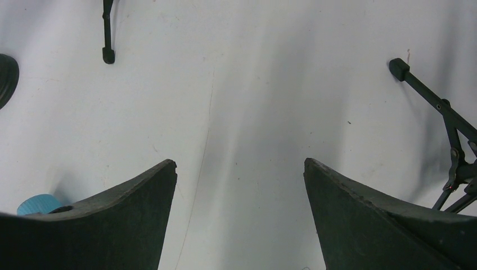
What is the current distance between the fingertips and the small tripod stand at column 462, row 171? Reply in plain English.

Straight-line range from the fingertips to the small tripod stand at column 462, row 171: 17.4 centimetres.

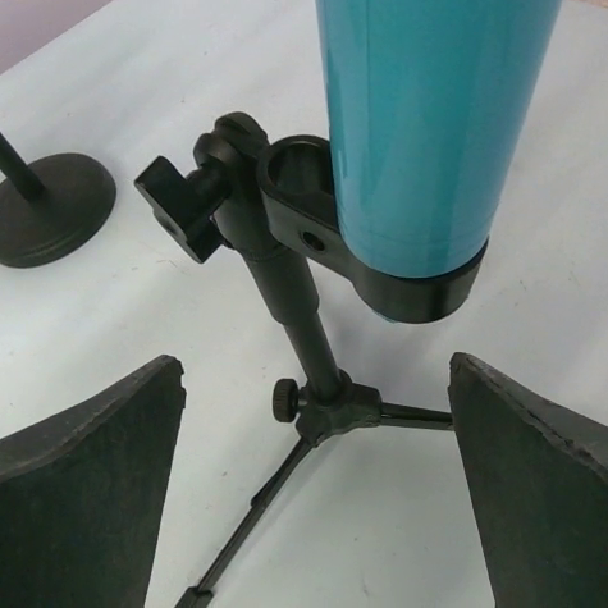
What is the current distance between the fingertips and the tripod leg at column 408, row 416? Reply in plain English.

Straight-line range from the fingertips to the tripod leg at column 408, row 416: 14.6 centimetres.

